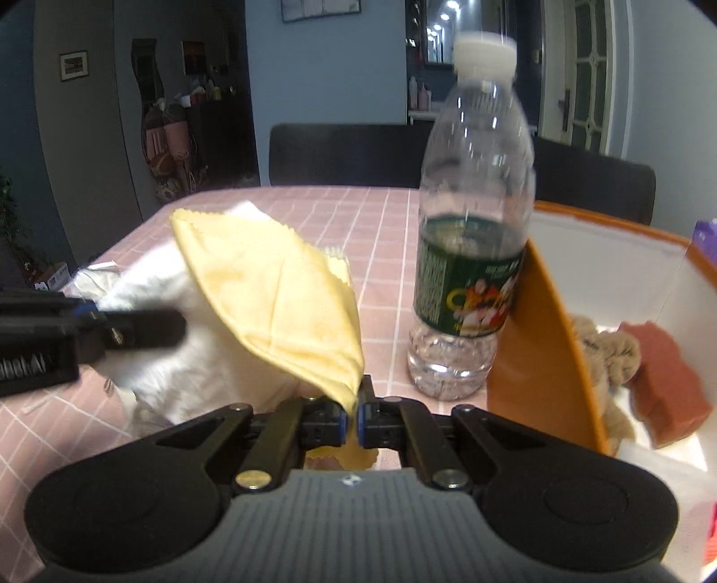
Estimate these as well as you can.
The distance separating the orange-rimmed white bin at (551, 314) and the yellow cloth at (274, 291) is roughly 11.9 centimetres.
From the camera's viewpoint, the farther of the point at (150, 148) and the brown plush at (605, 354) is the point at (150, 148).
distance from the brown plush at (605, 354) to the point at (151, 164) is roughly 307.9 centimetres
The yellow cloth at (274, 291) appears at a camera distance of 13.1 centimetres.
As the crow flies, the point at (572, 230) to the point at (516, 157) is 15.0 centimetres.
Relative to the camera, the orange-rimmed white bin at (551, 314) sits at a depth of 12.9 centimetres.
